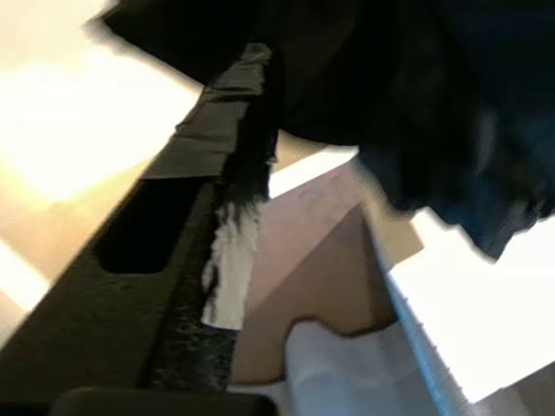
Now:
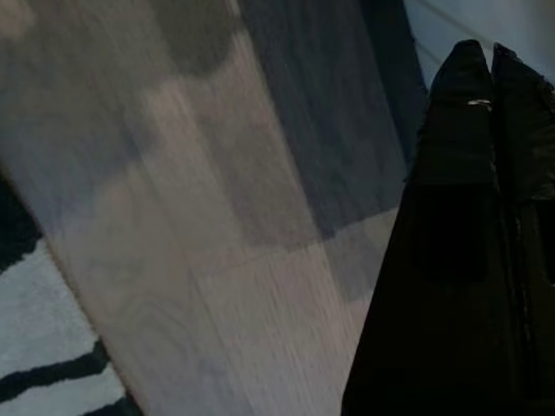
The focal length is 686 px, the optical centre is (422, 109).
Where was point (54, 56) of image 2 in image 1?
out of view
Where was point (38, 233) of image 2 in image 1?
out of view
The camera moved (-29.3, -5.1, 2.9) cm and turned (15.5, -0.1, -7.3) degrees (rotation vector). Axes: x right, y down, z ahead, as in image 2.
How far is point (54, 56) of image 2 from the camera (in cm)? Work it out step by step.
In image 1: out of view, so can't triangulate
Depth: about 47.1 cm
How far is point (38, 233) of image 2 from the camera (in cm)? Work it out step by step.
In image 1: out of view, so can't triangulate
Depth: about 50.3 cm
